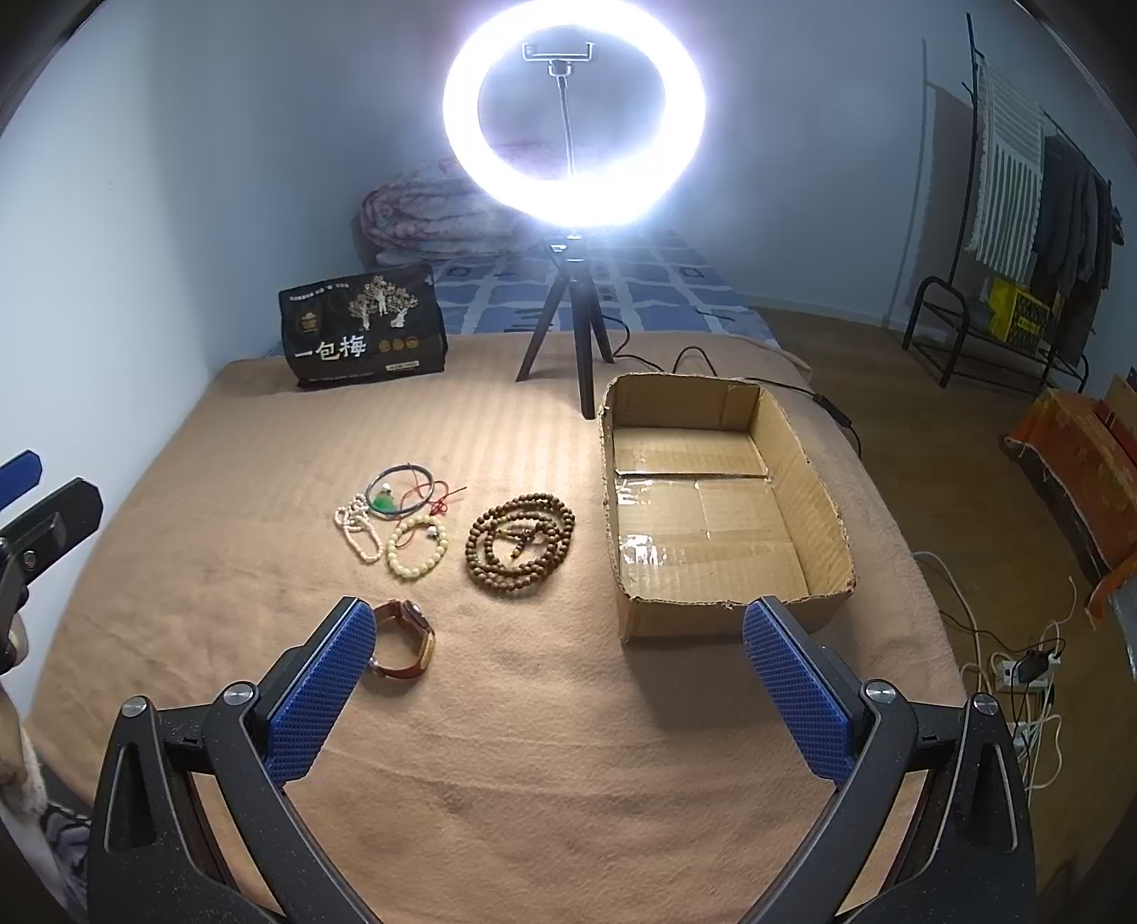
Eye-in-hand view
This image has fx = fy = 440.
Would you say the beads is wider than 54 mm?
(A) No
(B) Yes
B
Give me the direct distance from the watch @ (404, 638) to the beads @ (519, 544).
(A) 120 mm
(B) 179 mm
A
